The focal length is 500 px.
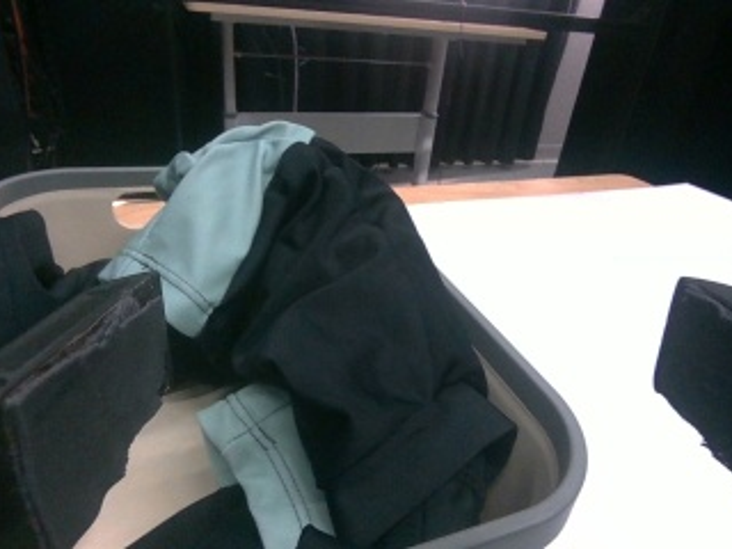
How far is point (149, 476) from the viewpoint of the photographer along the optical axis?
0.699 feet

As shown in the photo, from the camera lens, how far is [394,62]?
2059 millimetres

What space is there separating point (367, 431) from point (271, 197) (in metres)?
0.106

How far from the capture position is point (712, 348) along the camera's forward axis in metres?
0.077

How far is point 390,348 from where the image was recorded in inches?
6.10

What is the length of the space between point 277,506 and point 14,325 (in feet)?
0.406

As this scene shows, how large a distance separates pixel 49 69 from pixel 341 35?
3.346 feet

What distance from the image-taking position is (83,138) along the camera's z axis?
168.8 cm

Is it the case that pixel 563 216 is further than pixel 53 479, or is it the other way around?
pixel 563 216

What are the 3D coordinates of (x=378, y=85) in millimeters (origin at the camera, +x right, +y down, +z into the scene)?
(54, -801, 2102)

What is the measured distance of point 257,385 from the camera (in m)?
0.172

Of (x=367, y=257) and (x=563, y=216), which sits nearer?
(x=367, y=257)

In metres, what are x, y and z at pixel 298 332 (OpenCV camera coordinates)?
(-0.020, 0.018, 0.149)

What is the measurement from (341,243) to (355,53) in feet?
6.495

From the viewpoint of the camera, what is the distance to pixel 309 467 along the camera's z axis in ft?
0.509

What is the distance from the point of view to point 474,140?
2.516 m

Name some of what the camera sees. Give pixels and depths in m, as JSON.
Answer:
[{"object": "black garment", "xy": [351, 309], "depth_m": 0.159}]

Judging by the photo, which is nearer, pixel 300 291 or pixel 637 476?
pixel 300 291
